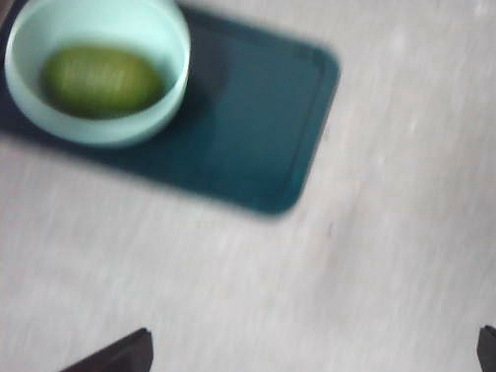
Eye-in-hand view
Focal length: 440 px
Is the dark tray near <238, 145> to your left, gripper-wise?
Yes
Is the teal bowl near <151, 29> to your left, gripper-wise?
Yes
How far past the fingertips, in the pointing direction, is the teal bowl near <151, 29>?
10.3 inches
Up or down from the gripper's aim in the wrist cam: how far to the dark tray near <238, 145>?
0.4 inches up
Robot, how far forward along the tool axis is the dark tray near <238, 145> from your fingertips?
10.2 inches
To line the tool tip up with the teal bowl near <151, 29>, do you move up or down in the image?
Up
